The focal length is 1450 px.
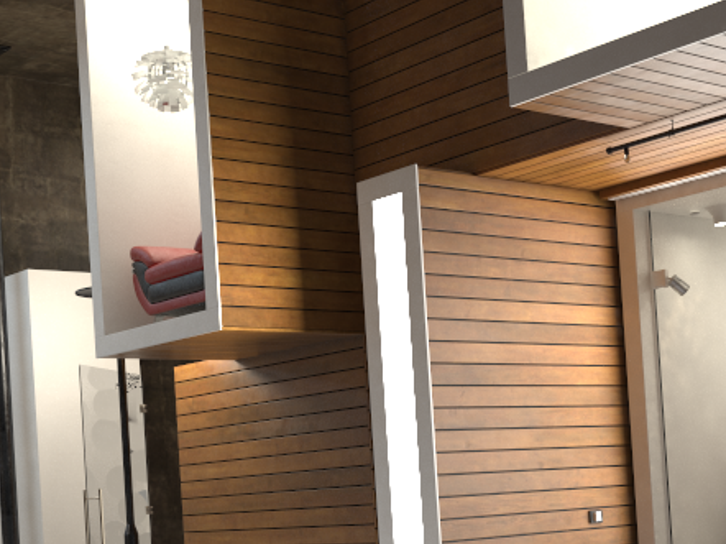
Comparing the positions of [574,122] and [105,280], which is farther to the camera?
[105,280]

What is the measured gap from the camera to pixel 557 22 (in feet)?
25.3

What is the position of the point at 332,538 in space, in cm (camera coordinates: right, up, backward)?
(-22, -186, -1009)

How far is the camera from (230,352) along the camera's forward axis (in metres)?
10.6

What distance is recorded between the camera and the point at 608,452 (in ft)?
31.3

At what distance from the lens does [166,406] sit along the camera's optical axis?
1389 centimetres

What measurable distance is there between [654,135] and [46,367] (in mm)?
6196

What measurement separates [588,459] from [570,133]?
2209 mm

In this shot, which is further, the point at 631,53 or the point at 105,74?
the point at 105,74

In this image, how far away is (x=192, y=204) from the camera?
10988 millimetres

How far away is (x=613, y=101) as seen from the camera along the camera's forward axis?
7.61 meters

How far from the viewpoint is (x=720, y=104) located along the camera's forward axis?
7.80m

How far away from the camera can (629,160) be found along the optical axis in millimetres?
8302

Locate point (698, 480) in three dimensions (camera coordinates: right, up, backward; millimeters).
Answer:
(2304, -1419, -9814)

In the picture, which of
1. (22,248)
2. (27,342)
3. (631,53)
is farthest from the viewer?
(22,248)

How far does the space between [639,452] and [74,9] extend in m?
5.68

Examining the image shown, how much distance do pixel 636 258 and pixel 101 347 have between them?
3.78m

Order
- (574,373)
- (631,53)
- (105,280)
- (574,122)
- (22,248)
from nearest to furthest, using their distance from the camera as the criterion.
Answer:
(631,53) → (574,122) → (574,373) → (105,280) → (22,248)

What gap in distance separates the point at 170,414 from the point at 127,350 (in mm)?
3900

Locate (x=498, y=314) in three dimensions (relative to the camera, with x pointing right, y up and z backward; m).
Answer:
(0.85, -0.27, -9.10)

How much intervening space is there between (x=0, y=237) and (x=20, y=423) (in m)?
1.57

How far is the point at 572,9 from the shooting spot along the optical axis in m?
7.81

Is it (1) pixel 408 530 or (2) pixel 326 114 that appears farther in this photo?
(2) pixel 326 114
